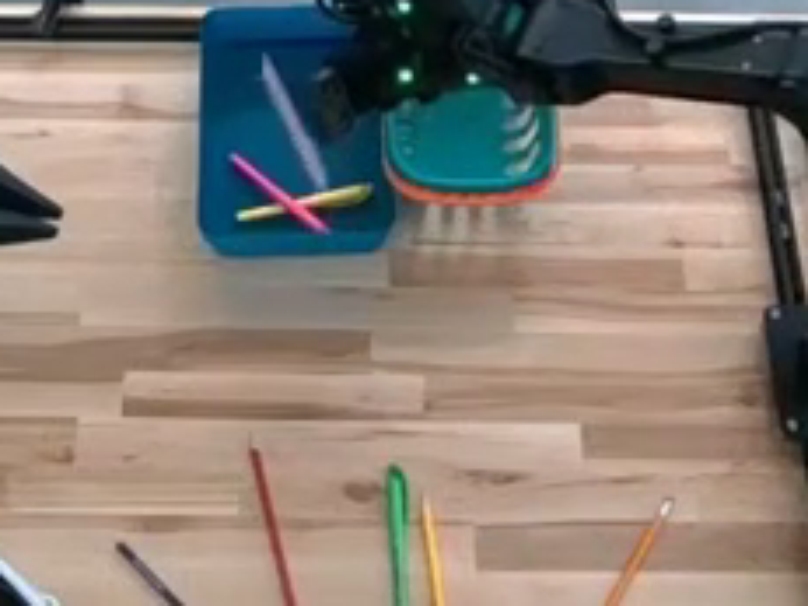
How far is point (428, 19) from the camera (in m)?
0.822
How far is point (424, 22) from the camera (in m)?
0.826
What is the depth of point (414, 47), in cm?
88.2
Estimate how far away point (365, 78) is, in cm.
91.6
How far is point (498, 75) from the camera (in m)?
0.809
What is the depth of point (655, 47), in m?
0.761
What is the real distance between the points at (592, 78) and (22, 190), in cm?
40.3
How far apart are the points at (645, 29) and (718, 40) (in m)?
0.053
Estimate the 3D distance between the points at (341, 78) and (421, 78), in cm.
6.4
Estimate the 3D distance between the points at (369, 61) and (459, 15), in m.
0.109
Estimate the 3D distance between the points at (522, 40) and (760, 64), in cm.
16.6
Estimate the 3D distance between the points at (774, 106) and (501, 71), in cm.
18.7
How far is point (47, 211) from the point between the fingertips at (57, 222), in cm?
1.0
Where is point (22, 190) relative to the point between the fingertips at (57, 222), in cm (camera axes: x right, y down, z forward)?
-2.1, -2.1, -1.1
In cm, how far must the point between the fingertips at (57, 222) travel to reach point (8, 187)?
4.0
